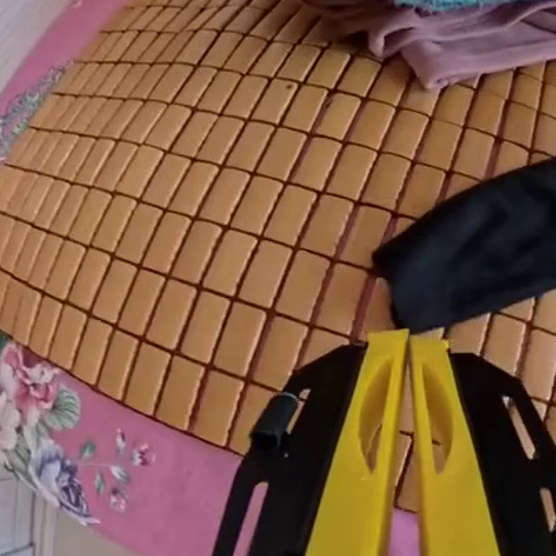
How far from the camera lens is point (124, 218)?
1.210 feet

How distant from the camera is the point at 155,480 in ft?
0.980

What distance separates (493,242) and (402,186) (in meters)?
0.092

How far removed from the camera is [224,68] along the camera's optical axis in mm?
405

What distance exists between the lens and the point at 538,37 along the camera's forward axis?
32.9 centimetres

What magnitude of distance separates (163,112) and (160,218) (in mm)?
128

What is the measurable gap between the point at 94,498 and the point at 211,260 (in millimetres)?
237

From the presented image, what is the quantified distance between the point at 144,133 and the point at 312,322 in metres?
0.269

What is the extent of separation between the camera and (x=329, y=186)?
0.332 metres

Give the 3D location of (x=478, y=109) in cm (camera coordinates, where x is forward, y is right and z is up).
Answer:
(32.5, 17.9, 17.0)

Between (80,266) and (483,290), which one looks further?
(80,266)

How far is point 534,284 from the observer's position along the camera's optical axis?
25.5 cm

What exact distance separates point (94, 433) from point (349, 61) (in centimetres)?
42.5

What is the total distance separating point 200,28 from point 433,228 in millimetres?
379

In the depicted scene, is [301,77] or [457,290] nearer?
[457,290]

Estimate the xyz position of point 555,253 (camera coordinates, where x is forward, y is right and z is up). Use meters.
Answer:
(0.256, 0.217, 0.027)

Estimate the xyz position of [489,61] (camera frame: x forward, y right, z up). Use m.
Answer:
(0.322, 0.191, 0.227)

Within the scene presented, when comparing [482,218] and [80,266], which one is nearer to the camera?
[482,218]

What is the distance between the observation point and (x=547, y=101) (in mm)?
315

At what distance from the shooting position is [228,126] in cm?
37.7

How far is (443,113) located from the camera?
332mm
